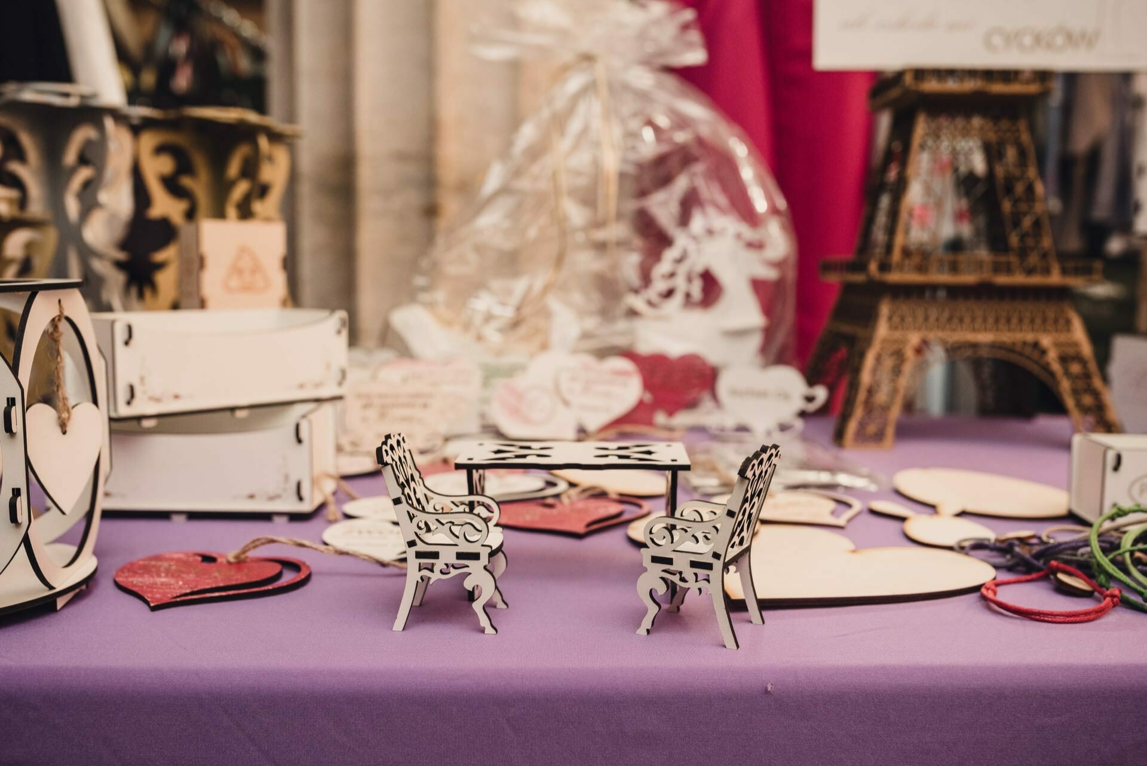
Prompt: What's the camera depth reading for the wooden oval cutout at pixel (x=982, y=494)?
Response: It's 88.3 cm away.

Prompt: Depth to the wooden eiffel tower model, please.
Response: Close to 105.4 cm.

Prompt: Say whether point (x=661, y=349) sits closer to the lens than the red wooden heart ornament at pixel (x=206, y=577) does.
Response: no

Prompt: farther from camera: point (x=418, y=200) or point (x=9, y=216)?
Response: It would be point (x=418, y=200).

